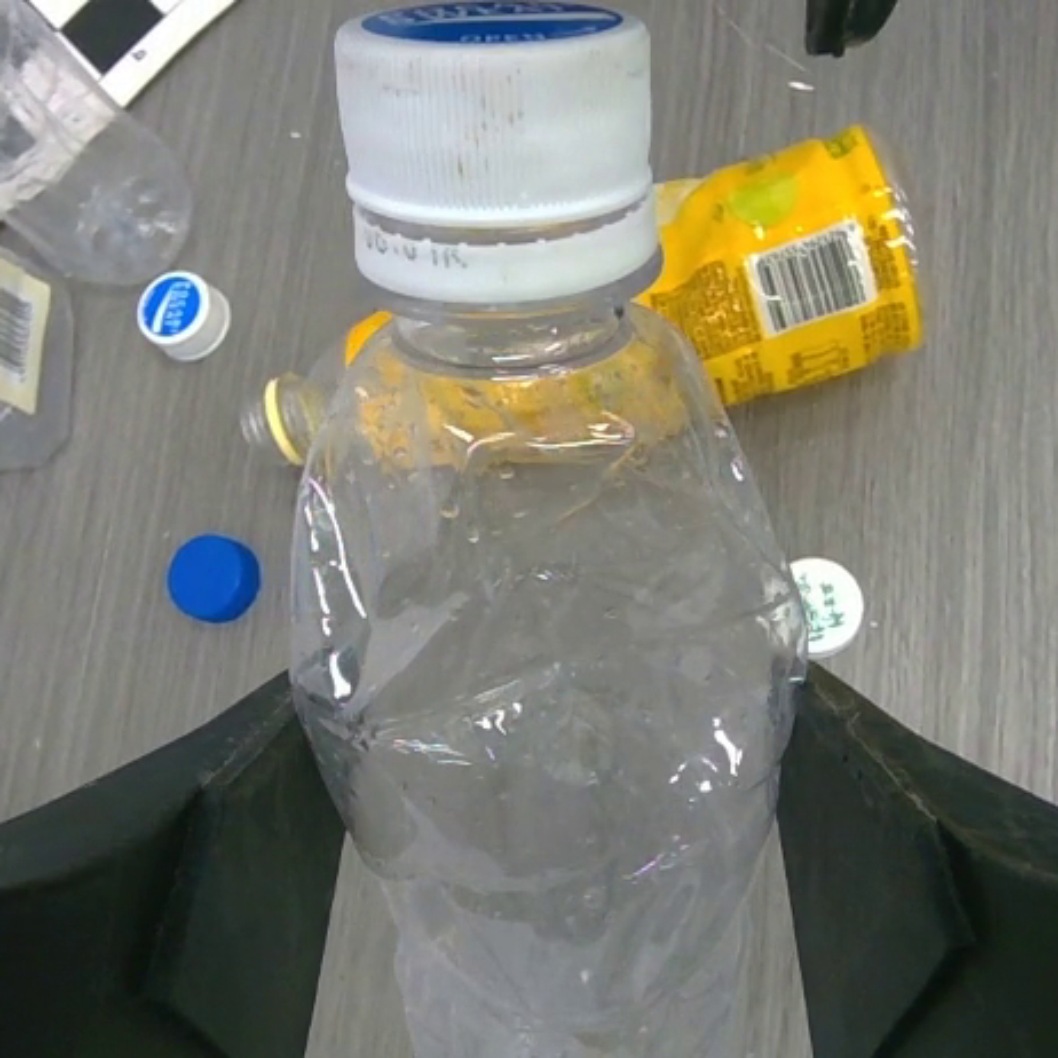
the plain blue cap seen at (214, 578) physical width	32 mm
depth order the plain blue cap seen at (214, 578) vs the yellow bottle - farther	the plain blue cap
